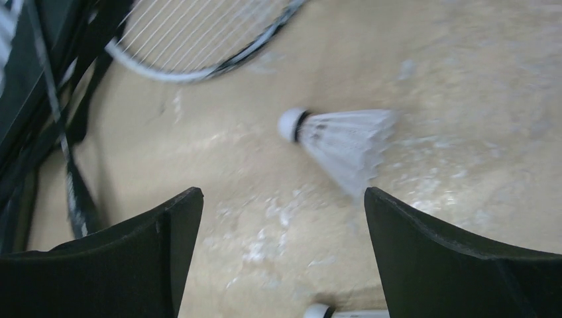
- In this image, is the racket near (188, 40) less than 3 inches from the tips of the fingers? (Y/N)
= N.
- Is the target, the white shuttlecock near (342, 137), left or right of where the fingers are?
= right
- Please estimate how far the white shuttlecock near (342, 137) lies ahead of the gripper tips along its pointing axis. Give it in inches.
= 2.9
